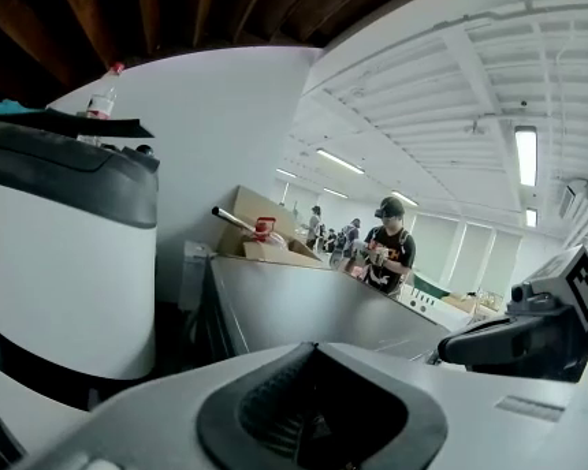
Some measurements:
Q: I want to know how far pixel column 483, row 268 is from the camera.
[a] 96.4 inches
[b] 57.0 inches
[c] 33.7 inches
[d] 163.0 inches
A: d
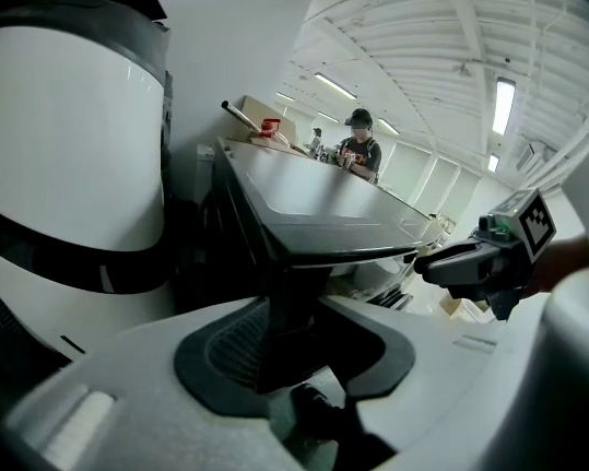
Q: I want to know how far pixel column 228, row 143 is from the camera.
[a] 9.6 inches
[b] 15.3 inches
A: b
